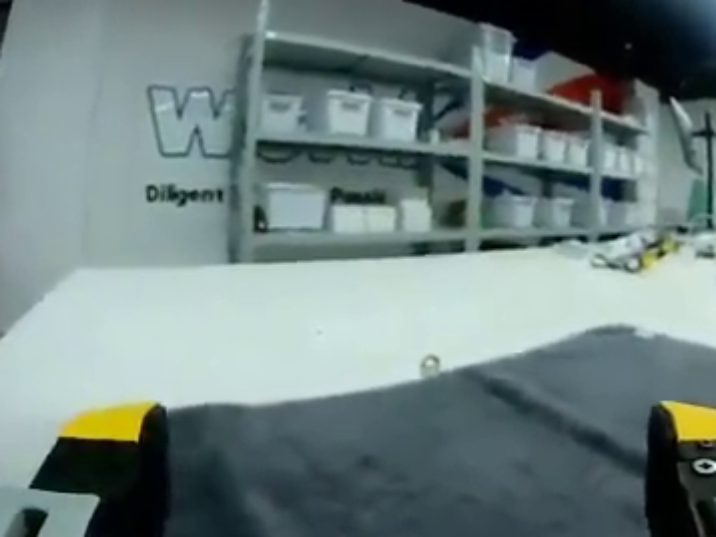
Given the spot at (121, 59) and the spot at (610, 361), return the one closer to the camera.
The spot at (610, 361).
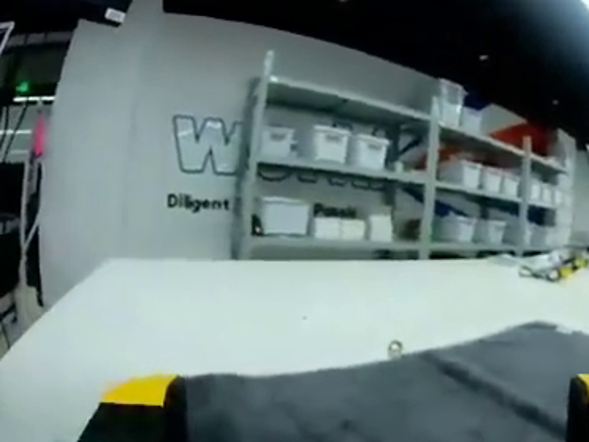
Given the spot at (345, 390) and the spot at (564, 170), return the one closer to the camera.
The spot at (345, 390).
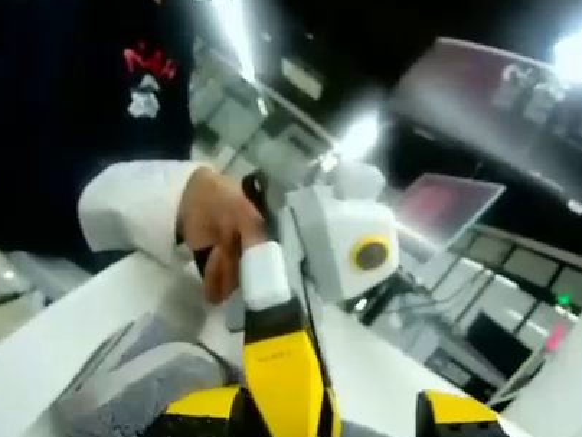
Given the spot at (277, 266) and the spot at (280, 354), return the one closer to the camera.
The spot at (280, 354).
